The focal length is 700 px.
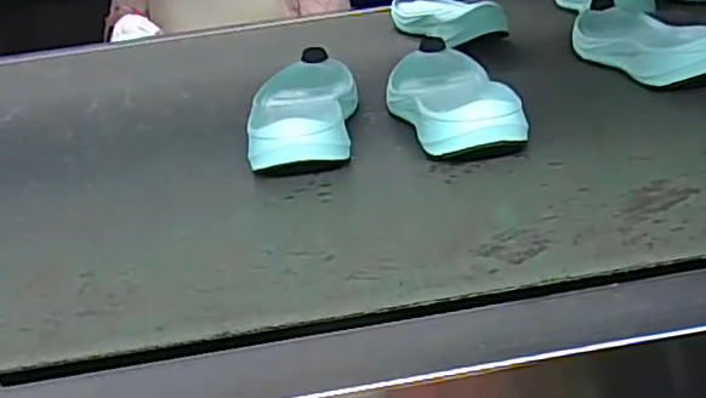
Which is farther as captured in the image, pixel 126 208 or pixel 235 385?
pixel 126 208

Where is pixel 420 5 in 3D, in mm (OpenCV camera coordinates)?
(85, -244, 879)

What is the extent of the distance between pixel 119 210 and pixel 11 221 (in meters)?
0.077

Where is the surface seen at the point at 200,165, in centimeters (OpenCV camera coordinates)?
(-11.8, -2.6, 53.8)

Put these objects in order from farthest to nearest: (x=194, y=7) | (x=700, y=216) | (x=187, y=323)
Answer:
(x=194, y=7) → (x=700, y=216) → (x=187, y=323)

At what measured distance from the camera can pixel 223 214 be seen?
0.455 metres

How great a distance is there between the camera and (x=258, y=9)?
1.323 m

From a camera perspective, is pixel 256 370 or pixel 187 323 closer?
pixel 256 370

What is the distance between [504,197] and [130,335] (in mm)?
232

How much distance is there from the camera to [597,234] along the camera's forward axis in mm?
376

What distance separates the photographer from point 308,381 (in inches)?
11.14

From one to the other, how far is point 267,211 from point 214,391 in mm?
179

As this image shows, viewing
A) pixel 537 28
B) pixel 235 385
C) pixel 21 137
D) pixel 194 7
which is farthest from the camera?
pixel 194 7

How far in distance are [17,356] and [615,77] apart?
1.692ft

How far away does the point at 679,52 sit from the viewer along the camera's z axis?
21.81 inches

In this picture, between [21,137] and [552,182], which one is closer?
[552,182]

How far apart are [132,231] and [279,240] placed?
102mm

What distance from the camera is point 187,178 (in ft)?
1.689

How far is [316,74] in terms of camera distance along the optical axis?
24.80 inches

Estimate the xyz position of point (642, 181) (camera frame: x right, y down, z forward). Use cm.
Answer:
(17.8, -1.1, 42.8)

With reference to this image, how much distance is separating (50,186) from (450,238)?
320mm

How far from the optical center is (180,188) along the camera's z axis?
501 millimetres

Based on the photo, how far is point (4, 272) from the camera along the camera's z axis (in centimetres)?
41.6
